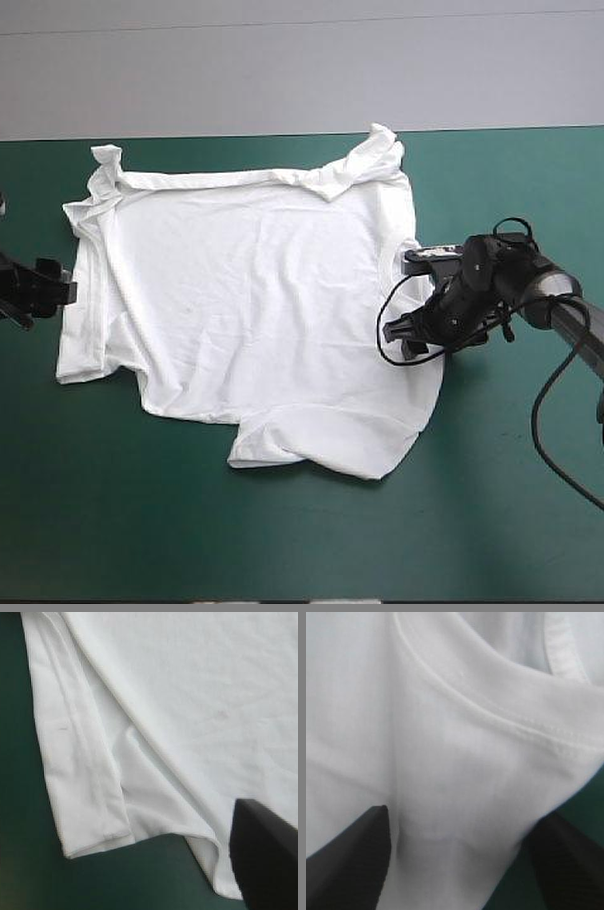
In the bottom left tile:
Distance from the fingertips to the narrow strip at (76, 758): 24.6 centimeters.
